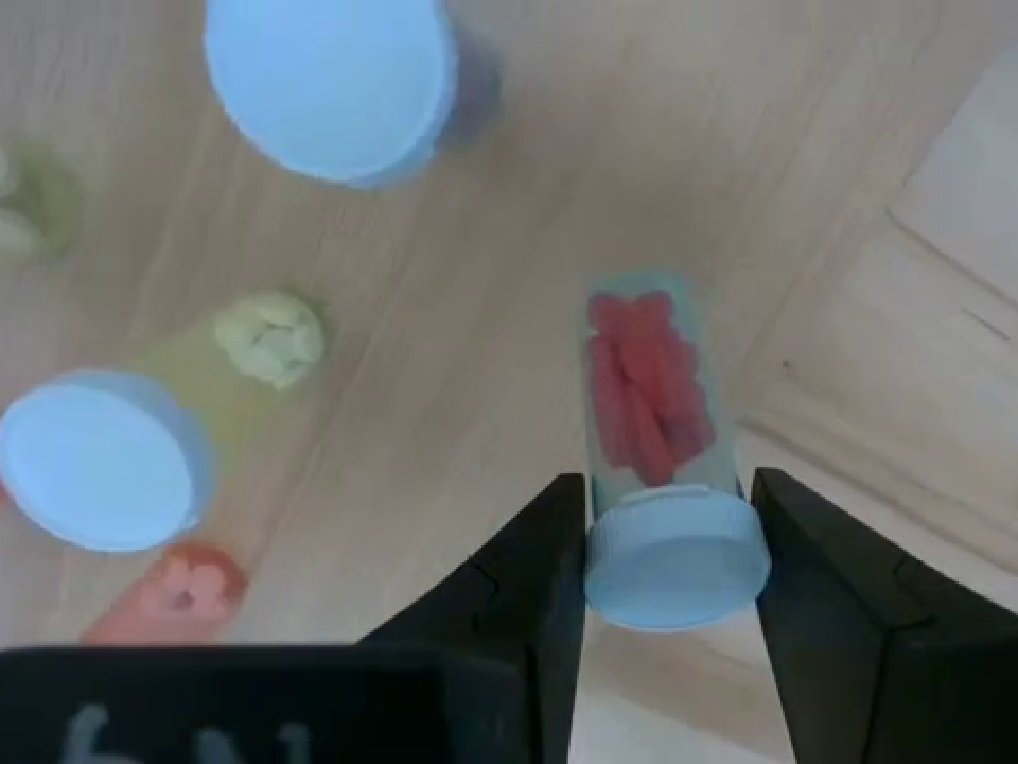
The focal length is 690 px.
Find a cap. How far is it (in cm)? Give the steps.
Pixel: (334, 71)
Opposite edges: (219, 93), (454, 93)
Size in the image = 454 - 219 = 235 px
Real size ≈ 2.6 cm
Depth = focal length × real size / size in the image = 690 × 2.6 / 235 = 7.6 cm
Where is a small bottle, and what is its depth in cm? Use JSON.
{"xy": [121, 438], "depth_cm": 9.1}
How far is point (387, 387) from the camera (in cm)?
15.5
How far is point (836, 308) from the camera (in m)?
0.20
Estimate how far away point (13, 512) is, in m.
0.17
